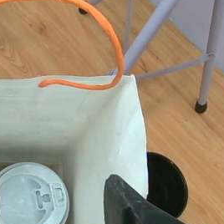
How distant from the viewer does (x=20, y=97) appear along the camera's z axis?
0.308 meters

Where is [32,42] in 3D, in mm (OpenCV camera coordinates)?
(-134, -117, 600)

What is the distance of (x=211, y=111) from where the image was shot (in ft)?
2.199

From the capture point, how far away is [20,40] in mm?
592

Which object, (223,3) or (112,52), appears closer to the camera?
(223,3)

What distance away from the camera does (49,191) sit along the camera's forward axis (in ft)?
1.247

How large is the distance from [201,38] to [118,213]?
665 millimetres

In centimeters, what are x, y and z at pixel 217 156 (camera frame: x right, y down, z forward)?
(17.5, 7.6, 62.7)

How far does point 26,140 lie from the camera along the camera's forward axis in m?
0.379

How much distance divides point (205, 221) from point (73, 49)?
1.150ft

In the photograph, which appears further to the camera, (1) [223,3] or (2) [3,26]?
(2) [3,26]

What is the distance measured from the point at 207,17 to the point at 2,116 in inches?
19.14

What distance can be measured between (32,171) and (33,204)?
35mm

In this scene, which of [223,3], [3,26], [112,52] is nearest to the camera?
[223,3]

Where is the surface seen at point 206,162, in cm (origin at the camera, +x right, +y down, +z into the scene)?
(15.4, 8.4, 61.3)

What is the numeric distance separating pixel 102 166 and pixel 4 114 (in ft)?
0.346

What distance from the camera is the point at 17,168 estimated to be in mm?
373

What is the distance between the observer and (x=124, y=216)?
9.5cm

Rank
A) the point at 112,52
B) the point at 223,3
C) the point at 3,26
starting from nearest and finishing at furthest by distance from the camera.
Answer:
the point at 223,3 < the point at 3,26 < the point at 112,52

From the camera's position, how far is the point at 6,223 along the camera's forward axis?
355 millimetres

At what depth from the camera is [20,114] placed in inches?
13.20

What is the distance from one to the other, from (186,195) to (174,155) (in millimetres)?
155
